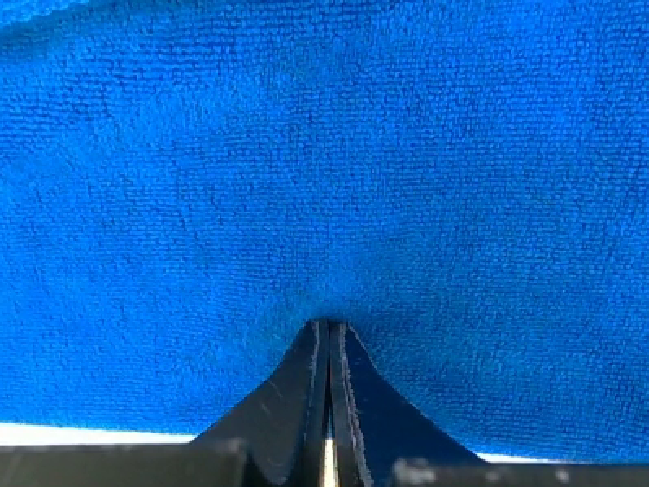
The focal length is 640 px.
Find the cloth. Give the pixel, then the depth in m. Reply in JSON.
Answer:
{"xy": [322, 153], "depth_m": 0.125}

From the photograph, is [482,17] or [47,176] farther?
[47,176]

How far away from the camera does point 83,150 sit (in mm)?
134

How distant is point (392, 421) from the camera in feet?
0.289

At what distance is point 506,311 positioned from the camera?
0.134 m

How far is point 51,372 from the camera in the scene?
162 millimetres

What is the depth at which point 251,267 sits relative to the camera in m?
0.140

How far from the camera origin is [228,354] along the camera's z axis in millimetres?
151

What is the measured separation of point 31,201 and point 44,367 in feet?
0.150

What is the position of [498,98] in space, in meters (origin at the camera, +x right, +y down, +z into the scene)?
(0.031, -0.026, 0.115)

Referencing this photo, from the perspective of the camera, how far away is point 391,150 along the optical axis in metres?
0.123

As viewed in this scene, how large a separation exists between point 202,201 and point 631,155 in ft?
0.275

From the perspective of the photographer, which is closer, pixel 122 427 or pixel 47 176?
pixel 47 176

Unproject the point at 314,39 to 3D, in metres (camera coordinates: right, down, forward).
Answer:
(-0.002, -0.036, 0.116)

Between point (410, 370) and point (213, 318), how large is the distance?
4.6 cm

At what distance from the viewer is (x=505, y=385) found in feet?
0.465

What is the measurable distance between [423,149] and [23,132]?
0.083 meters

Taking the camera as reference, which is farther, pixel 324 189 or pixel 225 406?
pixel 225 406
